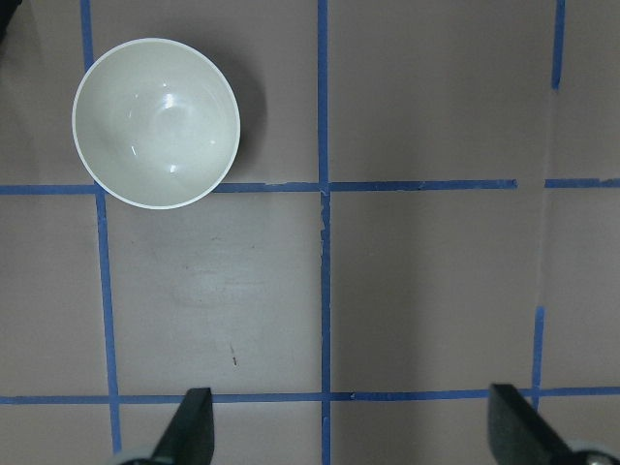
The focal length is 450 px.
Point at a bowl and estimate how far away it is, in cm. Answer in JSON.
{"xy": [156, 123], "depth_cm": 47.1}
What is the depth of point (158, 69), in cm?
43.7
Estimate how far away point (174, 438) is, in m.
0.115
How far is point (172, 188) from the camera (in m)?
0.463
